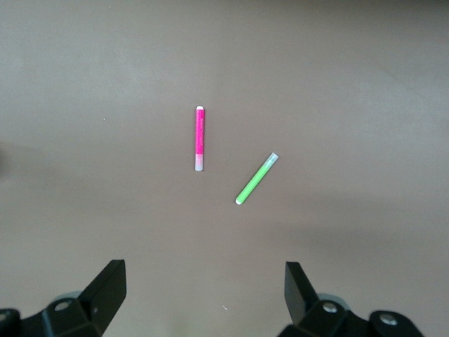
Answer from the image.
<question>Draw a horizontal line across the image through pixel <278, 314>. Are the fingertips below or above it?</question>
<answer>Above</answer>
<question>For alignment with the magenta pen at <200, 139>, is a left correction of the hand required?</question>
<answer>Yes</answer>
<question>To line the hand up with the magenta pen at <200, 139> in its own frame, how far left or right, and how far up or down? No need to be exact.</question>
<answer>0.04 metres to the left; 0.08 metres up</answer>
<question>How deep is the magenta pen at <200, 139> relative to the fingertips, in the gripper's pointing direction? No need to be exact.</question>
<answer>0.41 metres</answer>
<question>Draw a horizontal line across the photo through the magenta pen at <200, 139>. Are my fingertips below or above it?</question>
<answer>Below</answer>
